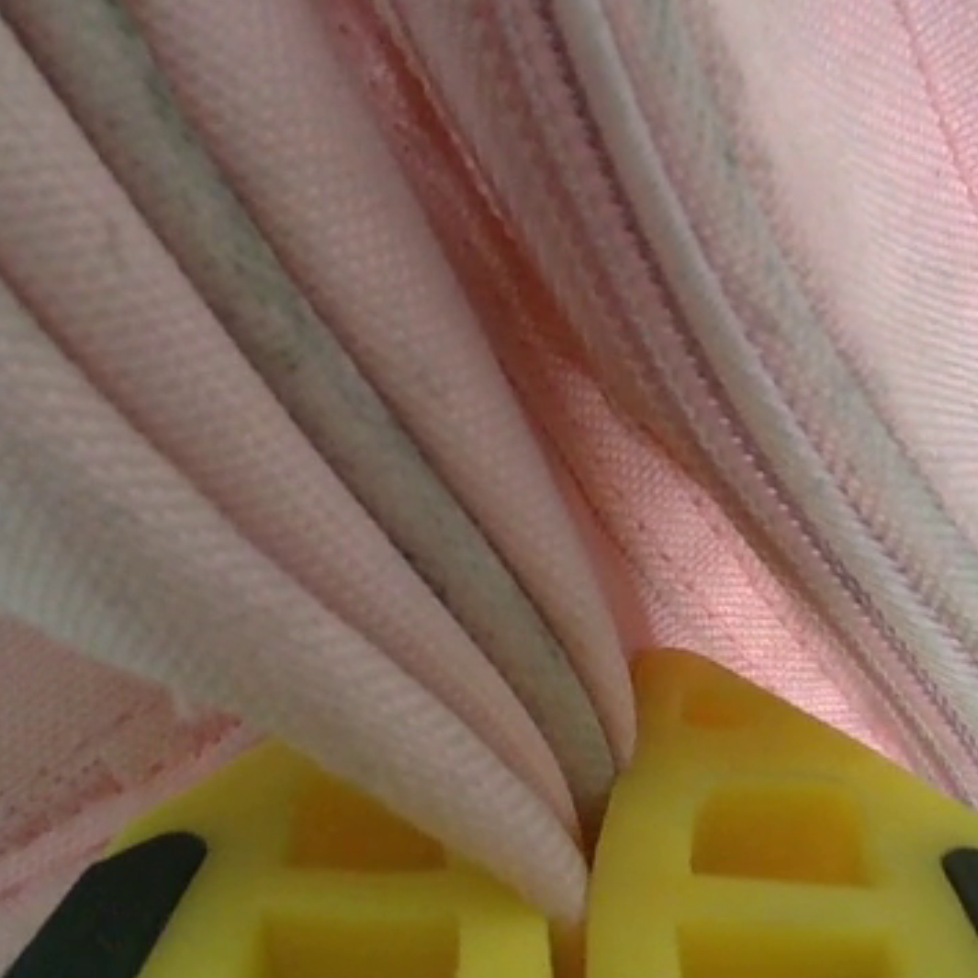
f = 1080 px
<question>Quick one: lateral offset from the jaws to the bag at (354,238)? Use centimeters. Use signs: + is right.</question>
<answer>-1.5</answer>
